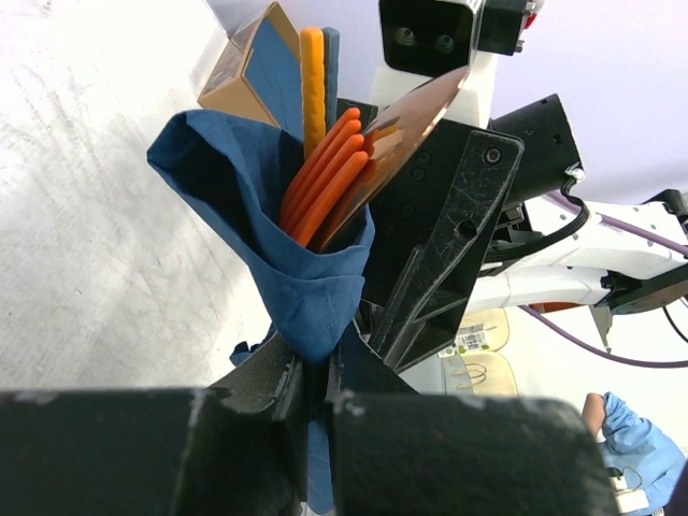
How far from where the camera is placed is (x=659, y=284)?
1.335 feet

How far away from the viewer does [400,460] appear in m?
0.030

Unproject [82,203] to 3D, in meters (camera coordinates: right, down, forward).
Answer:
(-0.184, -0.042, 0.296)

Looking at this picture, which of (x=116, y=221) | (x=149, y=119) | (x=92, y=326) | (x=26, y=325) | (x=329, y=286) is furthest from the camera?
(x=149, y=119)

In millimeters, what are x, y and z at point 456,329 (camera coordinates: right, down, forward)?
(57, 33, 209)

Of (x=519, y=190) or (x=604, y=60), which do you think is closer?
(x=519, y=190)

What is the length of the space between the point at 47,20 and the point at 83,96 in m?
0.057

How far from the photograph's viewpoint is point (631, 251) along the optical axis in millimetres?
373

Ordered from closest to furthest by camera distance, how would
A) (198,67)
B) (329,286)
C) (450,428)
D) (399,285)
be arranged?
(450,428) < (329,286) < (399,285) < (198,67)

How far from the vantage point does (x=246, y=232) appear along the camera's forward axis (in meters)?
0.097

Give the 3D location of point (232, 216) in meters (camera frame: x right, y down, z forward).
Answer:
(-0.025, -0.011, 0.097)

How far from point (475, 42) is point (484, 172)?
60mm

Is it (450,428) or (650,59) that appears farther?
(650,59)

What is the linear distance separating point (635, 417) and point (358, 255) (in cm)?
171.8

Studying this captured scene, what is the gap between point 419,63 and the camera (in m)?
0.198

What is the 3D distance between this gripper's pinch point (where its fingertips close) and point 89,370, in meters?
0.206

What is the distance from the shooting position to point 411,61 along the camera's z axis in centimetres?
19.9

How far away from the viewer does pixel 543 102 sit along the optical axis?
25.7 cm

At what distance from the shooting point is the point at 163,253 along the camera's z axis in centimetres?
35.2

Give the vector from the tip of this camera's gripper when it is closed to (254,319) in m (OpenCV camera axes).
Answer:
(-0.085, 0.042, 0.287)

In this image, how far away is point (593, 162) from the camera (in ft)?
2.270

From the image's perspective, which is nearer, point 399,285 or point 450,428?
point 450,428

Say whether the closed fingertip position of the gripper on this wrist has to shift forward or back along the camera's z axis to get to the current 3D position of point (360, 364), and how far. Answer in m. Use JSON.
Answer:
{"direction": "back", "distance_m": 0.060}

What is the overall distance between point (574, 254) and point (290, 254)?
352mm

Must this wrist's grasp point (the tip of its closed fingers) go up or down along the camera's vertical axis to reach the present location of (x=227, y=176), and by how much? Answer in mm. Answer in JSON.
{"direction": "up", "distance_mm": 36}

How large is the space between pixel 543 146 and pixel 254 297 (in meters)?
0.309

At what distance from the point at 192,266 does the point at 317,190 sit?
1.002 ft
